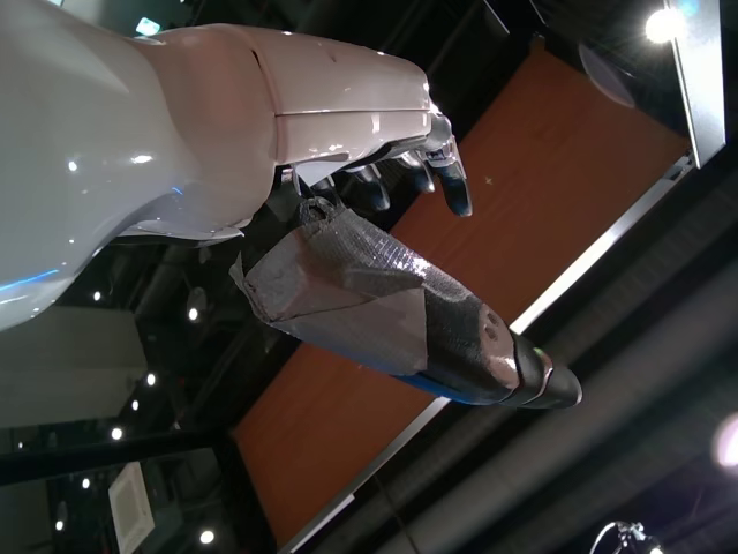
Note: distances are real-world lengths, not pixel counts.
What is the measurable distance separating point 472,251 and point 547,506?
104.38 inches

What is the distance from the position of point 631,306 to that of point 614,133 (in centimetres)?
235.8

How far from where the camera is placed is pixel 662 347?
2.451m

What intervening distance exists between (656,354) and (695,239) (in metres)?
0.657

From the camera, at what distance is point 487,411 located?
3.062 metres

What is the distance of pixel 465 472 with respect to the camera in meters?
3.090

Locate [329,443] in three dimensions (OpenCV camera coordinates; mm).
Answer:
(-85, 284, 783)

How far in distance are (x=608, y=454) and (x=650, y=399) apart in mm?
390

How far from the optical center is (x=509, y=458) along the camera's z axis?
2906 millimetres

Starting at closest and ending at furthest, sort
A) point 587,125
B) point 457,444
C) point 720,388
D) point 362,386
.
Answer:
point 587,125 < point 362,386 < point 720,388 < point 457,444

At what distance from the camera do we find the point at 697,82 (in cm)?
36.4

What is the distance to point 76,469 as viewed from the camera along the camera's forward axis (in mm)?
739

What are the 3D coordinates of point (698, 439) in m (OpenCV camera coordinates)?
(1.622, 0.819, 2.301)

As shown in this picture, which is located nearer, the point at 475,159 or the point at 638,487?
the point at 475,159

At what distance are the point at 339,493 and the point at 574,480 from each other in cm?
239.3

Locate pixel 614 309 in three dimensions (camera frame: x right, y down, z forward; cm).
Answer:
(136.9, 18.8, 264.9)

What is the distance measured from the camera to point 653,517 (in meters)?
2.381

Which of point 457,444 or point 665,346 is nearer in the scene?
point 665,346

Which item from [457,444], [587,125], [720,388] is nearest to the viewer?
[587,125]

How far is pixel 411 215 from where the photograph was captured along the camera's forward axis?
748mm

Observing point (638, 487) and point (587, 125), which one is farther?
point (638, 487)

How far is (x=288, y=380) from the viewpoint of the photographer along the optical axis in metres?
0.881

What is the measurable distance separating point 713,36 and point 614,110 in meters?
0.244
